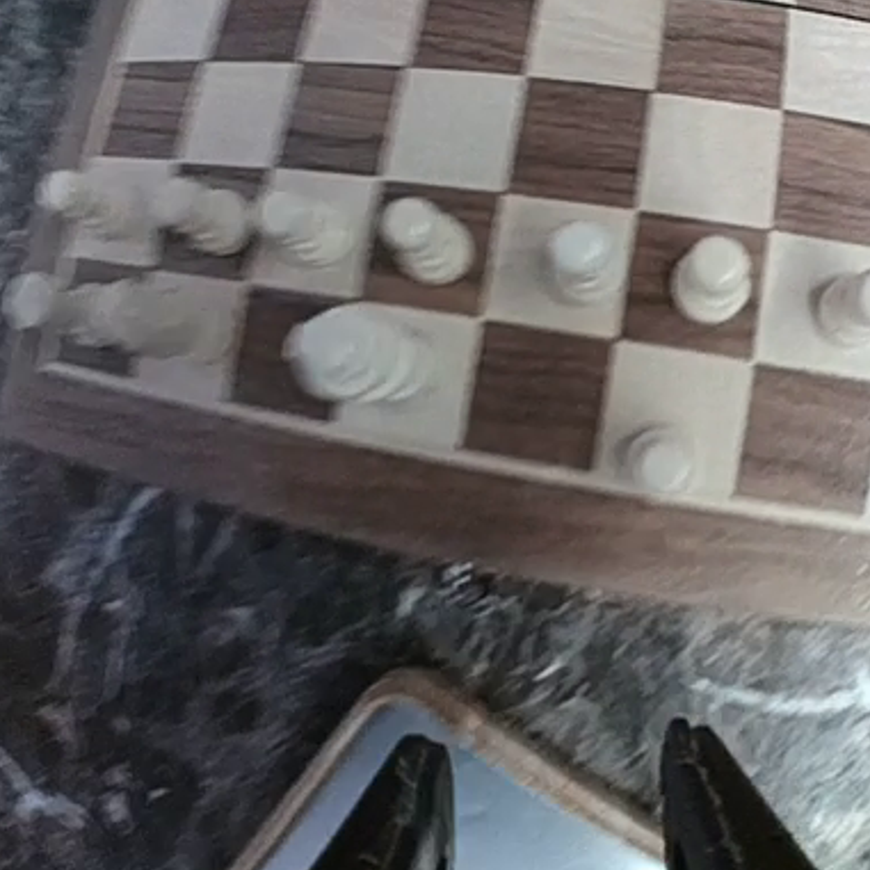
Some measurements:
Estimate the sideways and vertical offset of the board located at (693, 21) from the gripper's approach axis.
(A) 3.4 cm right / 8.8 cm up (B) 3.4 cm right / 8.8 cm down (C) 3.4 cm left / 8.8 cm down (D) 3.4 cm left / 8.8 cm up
(A)
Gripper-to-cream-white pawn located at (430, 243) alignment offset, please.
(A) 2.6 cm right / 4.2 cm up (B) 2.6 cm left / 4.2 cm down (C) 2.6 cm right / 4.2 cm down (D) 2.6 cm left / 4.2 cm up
(D)
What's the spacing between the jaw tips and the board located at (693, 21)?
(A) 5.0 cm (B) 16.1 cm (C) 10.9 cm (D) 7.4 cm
(B)
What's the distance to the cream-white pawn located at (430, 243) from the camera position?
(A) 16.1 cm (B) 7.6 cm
(A)
